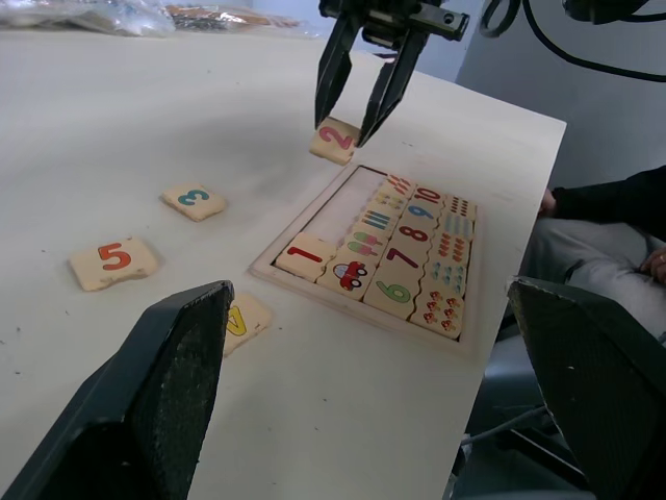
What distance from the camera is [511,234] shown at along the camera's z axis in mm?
347

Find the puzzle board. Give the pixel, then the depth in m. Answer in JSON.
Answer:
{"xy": [343, 304], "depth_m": 0.227}

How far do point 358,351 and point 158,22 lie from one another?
62.8 cm

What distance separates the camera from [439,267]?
0.274m

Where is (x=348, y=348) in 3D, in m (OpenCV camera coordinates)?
(0.008, 0.049, 0.205)

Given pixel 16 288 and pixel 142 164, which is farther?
pixel 142 164

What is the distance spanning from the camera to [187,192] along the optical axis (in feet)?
0.927

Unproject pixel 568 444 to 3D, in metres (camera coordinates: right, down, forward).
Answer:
(0.045, 0.037, 0.078)

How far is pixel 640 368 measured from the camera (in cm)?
6.2

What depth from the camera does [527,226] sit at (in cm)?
36.8

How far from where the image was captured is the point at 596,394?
0.071 m

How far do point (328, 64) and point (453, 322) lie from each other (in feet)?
0.573

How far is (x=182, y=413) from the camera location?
71 mm

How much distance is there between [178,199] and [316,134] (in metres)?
0.101

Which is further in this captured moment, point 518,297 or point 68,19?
point 68,19

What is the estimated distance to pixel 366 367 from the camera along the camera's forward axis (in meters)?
0.198

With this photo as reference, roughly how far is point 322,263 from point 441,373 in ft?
0.301

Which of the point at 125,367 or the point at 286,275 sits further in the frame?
the point at 286,275
